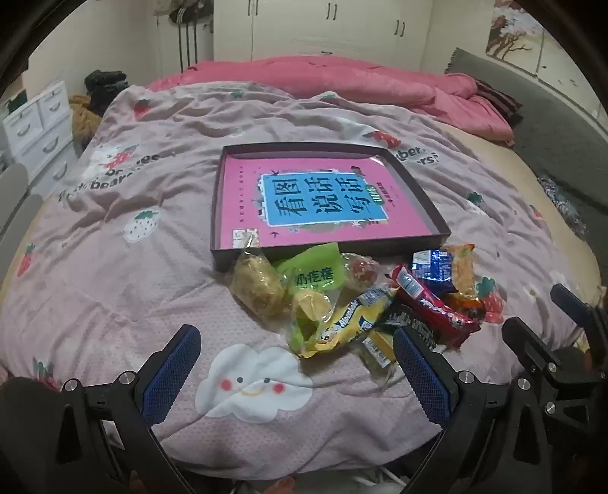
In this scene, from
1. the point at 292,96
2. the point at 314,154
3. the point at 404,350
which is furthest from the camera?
the point at 292,96

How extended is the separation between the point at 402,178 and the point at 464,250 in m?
0.178

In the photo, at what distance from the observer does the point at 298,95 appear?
0.594m

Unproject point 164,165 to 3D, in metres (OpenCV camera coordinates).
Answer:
(-0.225, -0.158, 0.323)

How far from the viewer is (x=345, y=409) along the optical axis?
167 millimetres

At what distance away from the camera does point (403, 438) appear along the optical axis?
15.7 centimetres

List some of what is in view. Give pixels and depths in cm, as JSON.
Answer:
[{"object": "shallow dark box", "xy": [224, 198], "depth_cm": 30.1}, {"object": "red packet", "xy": [433, 304], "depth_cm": 20.3}, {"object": "blue packet", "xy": [433, 266], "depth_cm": 23.6}, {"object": "yellow packet", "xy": [350, 319], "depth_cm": 19.6}, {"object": "green bag", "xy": [315, 274], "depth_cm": 21.8}, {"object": "pink book", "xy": [323, 198], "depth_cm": 31.9}]

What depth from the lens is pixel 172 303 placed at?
204mm

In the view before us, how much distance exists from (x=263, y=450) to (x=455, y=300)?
9.51 inches

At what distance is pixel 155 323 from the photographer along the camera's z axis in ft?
0.622

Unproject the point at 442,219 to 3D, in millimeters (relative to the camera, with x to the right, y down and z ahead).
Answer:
(202, -59, 285)

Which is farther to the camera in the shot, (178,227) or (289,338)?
(178,227)

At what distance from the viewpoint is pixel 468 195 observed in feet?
1.225

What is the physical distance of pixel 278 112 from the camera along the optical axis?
1.609 ft

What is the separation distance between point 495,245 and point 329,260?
31.5 cm

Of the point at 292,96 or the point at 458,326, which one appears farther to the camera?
the point at 292,96

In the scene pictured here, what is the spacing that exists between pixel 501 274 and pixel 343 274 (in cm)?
25.7

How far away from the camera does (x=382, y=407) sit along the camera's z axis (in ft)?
0.560
